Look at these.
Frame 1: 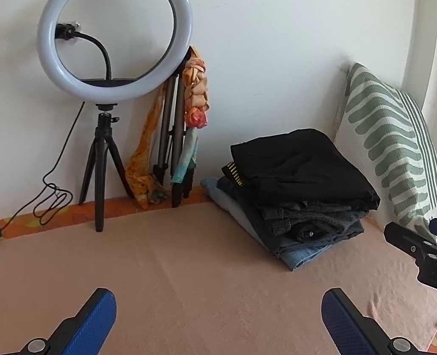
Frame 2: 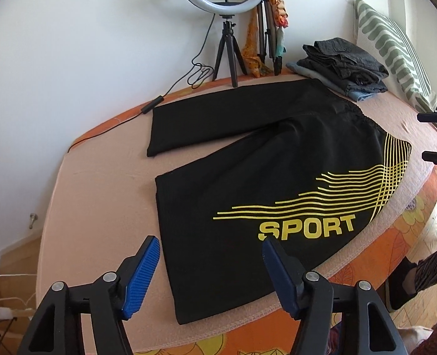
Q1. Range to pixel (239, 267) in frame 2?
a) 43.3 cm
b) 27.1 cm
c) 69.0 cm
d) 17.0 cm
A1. d

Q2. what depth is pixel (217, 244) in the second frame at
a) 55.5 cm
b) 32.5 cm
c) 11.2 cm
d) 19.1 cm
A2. d

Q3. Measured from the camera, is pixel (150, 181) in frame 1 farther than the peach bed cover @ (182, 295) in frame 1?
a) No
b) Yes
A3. b

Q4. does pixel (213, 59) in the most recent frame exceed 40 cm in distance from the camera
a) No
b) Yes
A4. b

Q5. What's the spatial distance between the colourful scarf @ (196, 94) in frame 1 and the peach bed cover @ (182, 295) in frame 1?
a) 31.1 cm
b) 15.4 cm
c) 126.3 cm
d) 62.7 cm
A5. a

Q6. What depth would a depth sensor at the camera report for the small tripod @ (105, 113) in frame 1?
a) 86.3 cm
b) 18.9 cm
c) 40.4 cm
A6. c

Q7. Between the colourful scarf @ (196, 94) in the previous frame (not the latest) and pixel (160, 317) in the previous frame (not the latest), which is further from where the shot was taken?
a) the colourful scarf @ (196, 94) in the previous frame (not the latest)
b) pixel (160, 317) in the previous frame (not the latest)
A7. a

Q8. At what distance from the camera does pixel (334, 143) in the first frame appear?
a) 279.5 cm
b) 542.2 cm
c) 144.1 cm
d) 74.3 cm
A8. d

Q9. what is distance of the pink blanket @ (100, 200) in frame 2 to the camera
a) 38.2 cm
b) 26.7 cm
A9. b

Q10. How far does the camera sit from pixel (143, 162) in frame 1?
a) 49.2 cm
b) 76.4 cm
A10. a

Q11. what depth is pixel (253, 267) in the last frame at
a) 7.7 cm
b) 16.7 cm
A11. b

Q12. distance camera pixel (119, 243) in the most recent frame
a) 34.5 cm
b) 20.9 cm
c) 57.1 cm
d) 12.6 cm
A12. b

